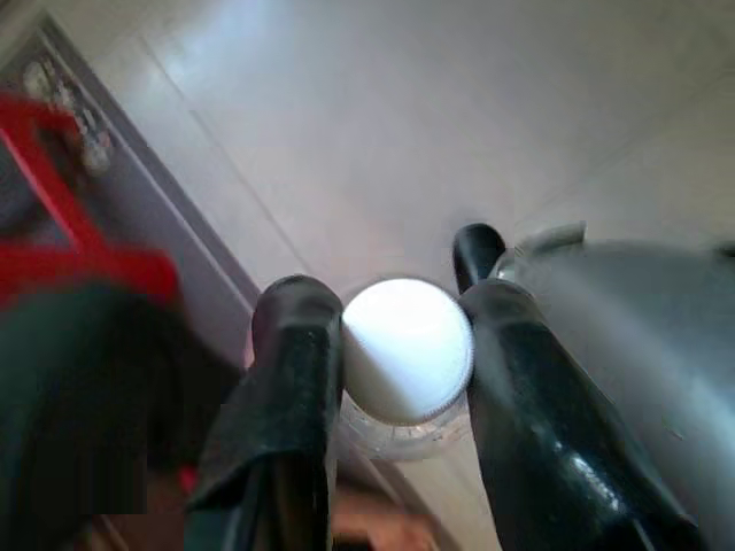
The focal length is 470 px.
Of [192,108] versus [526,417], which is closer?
[526,417]

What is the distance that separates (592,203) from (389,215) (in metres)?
0.26

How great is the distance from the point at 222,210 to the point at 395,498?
1.571 feet

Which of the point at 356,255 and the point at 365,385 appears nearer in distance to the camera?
the point at 365,385

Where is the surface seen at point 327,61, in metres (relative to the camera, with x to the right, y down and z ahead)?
(-0.058, -0.285, 0.623)

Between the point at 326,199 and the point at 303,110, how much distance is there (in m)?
0.12

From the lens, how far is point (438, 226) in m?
0.61

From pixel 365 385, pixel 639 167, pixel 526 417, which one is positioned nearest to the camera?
pixel 526 417

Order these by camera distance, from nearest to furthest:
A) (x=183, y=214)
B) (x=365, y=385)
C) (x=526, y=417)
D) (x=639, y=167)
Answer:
1. (x=526, y=417)
2. (x=365, y=385)
3. (x=639, y=167)
4. (x=183, y=214)

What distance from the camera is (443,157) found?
0.60 m

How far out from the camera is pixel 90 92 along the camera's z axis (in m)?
0.67

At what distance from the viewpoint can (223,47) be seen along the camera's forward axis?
649 mm

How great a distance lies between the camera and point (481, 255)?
1.943ft

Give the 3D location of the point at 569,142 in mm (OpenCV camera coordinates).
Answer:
(247, -162, 576)

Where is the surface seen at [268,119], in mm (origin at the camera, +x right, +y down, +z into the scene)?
(-142, -213, 644)

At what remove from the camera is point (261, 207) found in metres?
0.65

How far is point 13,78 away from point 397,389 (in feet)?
2.82

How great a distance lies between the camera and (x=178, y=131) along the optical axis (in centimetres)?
66.3

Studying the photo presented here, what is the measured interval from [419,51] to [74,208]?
49.4 centimetres

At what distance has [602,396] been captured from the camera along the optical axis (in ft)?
0.21

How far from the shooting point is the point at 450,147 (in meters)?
0.60

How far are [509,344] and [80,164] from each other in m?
0.79
